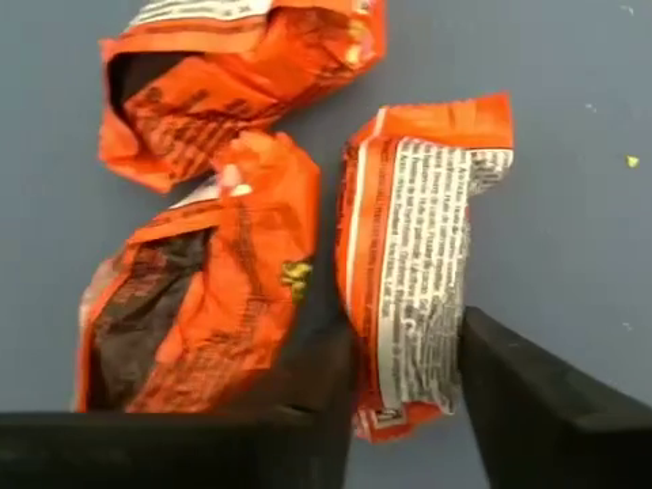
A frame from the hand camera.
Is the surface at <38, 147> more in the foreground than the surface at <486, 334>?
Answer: Nope
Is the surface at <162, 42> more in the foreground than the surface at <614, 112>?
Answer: Yep
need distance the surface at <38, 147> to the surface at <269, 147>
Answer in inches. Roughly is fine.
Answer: About 2 inches
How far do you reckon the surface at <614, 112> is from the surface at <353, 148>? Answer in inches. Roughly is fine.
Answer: About 3 inches
